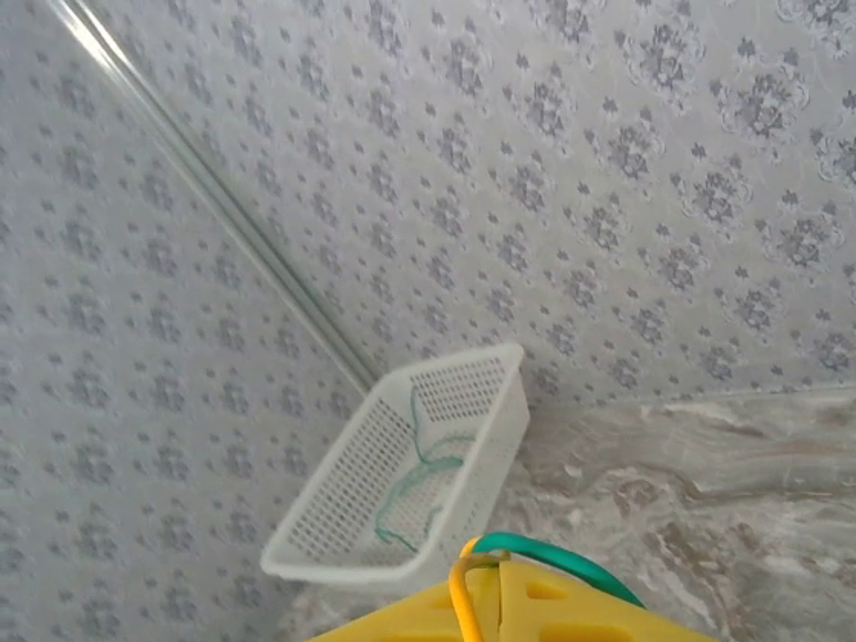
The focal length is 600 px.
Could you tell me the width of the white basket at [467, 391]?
356 mm
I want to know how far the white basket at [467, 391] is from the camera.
851 mm
